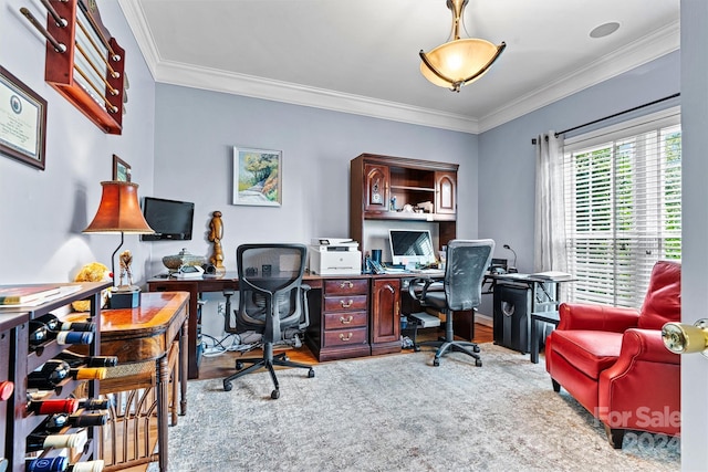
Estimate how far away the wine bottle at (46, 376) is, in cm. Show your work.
Edge pixels: (28, 388), (66, 362)
Physical span ~ 10.8 cm
Span in pixels = sqrt((66 - 28)**2 + (388 - 362)**2) = 46 px
Focal length ~ 340 px
Distance from the camera = focal length * physical span / span in pixels = 340 * 10.8 / 46 = 79.8 cm
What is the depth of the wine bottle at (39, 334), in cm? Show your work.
Edge pixels: (34, 320), (34, 348)
Physical span ~ 6.1 cm
Span in pixels = 348 - 320 = 28 px
Distance from the camera = focal length * physical span / span in pixels = 340 * 6.1 / 28 = 74.1 cm
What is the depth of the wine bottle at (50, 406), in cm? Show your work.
Edge pixels: (27, 407), (78, 406)
Physical span ~ 10.8 cm
Span in pixels = sqrt((78 - 27)**2 + (407 - 406)**2) = 51 px
Distance from the camera = focal length * physical span / span in pixels = 340 * 10.8 / 51 = 72.0 cm
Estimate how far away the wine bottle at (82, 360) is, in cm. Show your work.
Edge pixels: (55, 357), (116, 365)
Physical span ~ 16.7 cm
Span in pixels = sqrt((116 - 55)**2 + (365 - 357)**2) = 62 px
Distance from the camera = focal length * physical span / span in pixels = 340 * 16.7 / 62 = 91.6 cm
